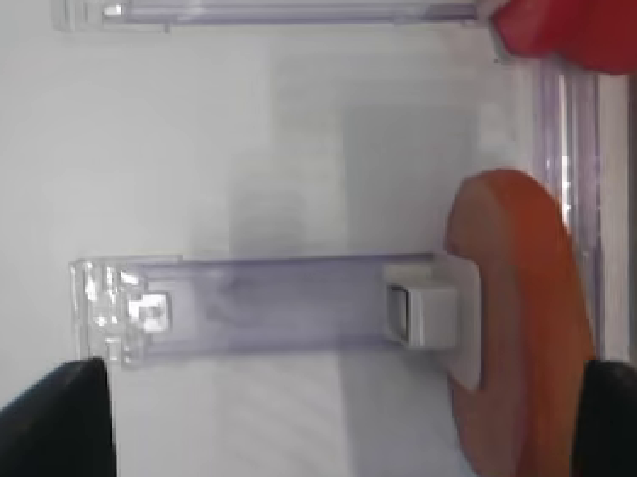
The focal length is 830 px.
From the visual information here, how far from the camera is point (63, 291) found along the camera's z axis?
0.957ft

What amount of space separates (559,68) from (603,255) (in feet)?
0.232

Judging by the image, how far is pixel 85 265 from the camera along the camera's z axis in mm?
291

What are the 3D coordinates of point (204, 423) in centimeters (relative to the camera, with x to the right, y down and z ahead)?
(-4.0, 6.6, 30.1)

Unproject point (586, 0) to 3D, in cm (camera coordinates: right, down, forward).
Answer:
(7.8, -6.9, 23.9)

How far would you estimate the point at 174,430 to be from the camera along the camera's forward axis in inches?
11.81

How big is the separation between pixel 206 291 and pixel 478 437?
106 millimetres

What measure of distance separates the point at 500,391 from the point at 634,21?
0.111 metres

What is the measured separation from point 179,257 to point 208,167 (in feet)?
0.109

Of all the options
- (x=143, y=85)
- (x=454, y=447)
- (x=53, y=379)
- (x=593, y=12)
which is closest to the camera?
(x=53, y=379)

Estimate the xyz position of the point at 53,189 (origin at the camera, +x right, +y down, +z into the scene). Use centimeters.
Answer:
(-9.1, -1.7, 28.8)

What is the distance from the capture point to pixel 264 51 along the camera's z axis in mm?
290

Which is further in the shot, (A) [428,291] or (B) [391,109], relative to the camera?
(B) [391,109]

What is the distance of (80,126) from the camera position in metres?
0.286

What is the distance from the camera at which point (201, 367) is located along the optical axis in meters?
0.299

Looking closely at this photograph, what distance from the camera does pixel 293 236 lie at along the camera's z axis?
11.68 inches

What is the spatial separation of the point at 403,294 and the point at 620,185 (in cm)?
9.9

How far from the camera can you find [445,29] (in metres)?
0.294

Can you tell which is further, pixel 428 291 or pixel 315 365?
pixel 315 365

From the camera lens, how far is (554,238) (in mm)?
213

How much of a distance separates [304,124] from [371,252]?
0.052m

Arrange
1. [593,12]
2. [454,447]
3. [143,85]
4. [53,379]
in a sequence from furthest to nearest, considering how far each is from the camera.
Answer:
[454,447] → [143,85] → [593,12] → [53,379]
